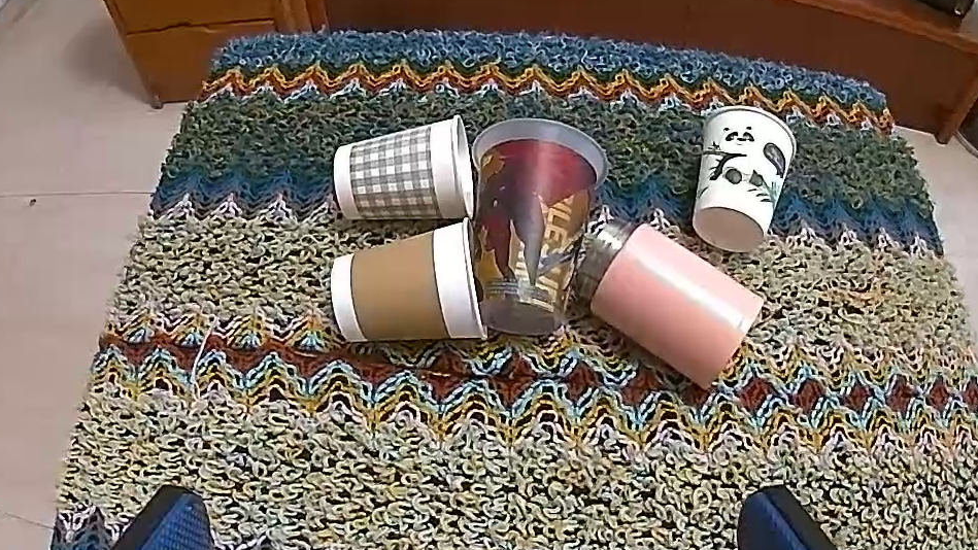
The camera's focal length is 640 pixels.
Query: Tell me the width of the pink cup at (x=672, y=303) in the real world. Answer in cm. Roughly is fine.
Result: 6 centimetres
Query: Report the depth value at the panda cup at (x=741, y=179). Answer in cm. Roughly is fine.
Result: 38 centimetres
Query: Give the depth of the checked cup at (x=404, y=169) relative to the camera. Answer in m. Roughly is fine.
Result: 0.39 metres
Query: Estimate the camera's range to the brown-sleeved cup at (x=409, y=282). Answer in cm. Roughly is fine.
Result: 35 centimetres
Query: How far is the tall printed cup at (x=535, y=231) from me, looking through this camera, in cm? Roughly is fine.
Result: 36 centimetres
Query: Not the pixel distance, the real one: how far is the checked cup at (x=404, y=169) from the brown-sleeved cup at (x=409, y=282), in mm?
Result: 86 millimetres
